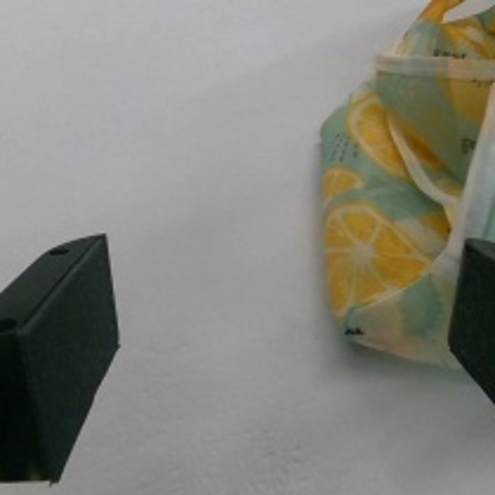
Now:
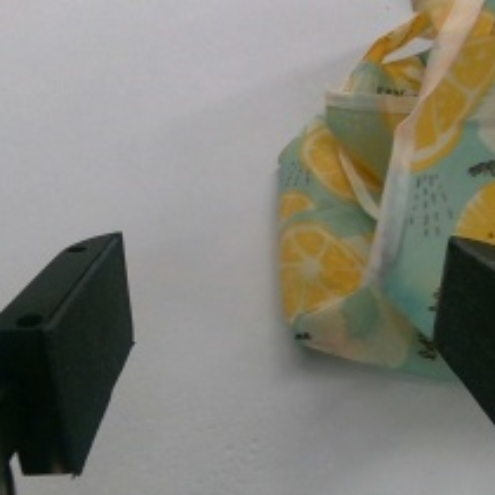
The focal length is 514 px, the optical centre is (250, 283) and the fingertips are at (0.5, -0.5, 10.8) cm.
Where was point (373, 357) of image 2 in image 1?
[433, 356]
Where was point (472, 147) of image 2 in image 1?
out of view
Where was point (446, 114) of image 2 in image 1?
out of view
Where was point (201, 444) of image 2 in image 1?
[237, 450]
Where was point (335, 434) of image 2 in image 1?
[390, 443]
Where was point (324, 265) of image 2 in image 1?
[376, 250]
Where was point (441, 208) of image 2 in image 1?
out of view
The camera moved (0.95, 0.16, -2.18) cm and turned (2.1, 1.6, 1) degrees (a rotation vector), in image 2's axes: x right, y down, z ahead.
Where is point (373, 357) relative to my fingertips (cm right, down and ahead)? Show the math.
Same point in image 1: (433, 356)
Lens distortion: small
With the camera's turn undone = (433, 356) rotated by (-2.1, -1.6, -1) degrees = (419, 371)
Shift in x = 419 - 373 = 46 px
Pixels from centre = 419 - 250 = 169 px
Depth = (focal length * move right - pixels from centre * move ahead) / shift = (514 * 0.95 - 169 * (-2.18)) / 46 = (488.3 - (-368.42)) / 46 = 856.72 / 46 = 18.6 cm
Right of the camera = (x - centre x) * depth / focal length = (373 - 250) * 18.6 / 514 = 4.5 cm
Down from the camera = (y - centre y) * depth / focal length = (357 - 283) * 18.6 / 514 = 2.7 cm
Offset = (right, down, depth) - fingertips = (4.5, 2.7, 18.6) - (0.5, -0.5, 10.8) = (4.0, 3.2, 7.8) cm
If I closed now, would that point be between the fingertips? no
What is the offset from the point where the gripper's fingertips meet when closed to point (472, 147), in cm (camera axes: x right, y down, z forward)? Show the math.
Same point in image 1: out of view, so can't triangulate
Depth ≈ 15.6 cm
Right of the camera = (x - centre x) * depth / focal length = (472 - 250) * 15.6 / 514 = 6.7 cm
Down from the camera = (y - centre y) * depth / focal length = (147 - 283) * 15.6 / 514 = -4.1 cm
Offset = (right, down, depth) - fingertips = (6.7, -4.1, 15.6) - (0.5, -0.5, 10.8) = (6.2, -3.6, 4.8) cm
If I closed now, would that point be between the fingertips? no
